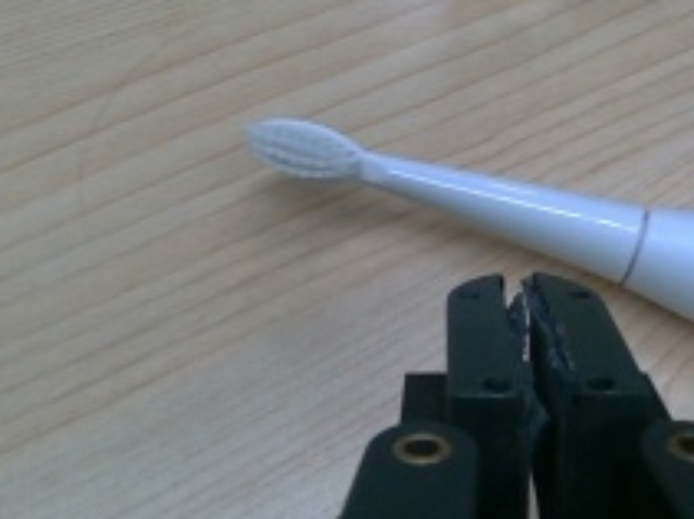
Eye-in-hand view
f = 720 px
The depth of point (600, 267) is 14cm.
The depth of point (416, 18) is 19cm.
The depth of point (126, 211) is 16cm.
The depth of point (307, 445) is 13cm.
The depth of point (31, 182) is 17cm.
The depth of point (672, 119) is 17cm.
